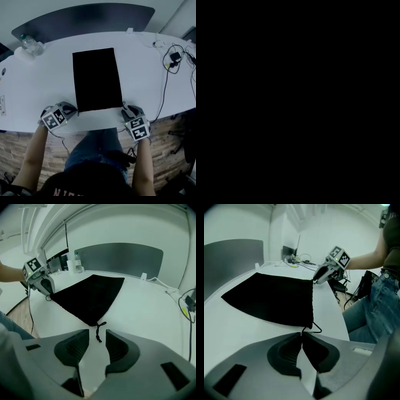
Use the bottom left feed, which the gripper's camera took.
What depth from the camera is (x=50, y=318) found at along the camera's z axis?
0.495 feet

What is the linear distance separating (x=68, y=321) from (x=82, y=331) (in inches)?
2.71

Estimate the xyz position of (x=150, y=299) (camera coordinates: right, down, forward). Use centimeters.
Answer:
(21.9, -1.0, 19.4)

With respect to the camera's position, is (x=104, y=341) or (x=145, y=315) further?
(x=145, y=315)

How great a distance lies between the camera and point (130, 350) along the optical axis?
4.1 centimetres

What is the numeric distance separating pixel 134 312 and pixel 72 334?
0.164 meters

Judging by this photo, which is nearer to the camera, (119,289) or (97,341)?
(97,341)

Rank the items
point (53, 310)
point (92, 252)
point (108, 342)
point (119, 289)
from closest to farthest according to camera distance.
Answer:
1. point (108, 342)
2. point (53, 310)
3. point (119, 289)
4. point (92, 252)

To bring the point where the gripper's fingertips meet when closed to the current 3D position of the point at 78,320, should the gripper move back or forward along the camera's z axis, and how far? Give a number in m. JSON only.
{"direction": "forward", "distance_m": 0.038}

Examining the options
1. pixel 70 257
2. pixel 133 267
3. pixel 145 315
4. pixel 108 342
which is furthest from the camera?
pixel 70 257

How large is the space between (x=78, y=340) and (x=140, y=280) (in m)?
0.485

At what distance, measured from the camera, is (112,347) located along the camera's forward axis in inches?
3.09

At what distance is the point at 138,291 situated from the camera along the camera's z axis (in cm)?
24.4

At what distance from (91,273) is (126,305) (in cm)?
46.3

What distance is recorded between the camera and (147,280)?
1.140 ft

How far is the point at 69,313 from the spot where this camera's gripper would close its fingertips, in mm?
101

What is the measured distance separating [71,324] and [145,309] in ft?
0.740

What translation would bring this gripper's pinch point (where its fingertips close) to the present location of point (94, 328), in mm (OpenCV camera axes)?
(-4, 9, 20)

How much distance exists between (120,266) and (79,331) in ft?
1.640

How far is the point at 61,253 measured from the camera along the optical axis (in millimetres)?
1122

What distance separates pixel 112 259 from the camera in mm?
396

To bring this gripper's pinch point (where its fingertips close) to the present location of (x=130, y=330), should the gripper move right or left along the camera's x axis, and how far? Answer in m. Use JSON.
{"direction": "right", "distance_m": 0.080}

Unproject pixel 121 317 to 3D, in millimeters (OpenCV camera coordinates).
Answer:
(63, 41, 146)

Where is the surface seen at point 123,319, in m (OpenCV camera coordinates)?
(0.068, 0.045, 0.141)

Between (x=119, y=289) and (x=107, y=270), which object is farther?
(x=107, y=270)

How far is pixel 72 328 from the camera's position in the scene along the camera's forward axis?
0.418 ft

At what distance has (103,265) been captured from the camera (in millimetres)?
460
